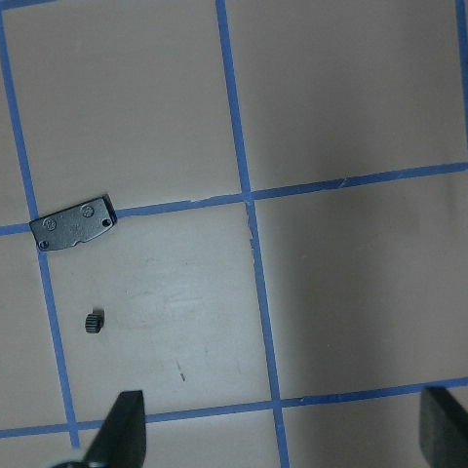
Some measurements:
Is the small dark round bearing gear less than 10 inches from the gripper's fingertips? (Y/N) N
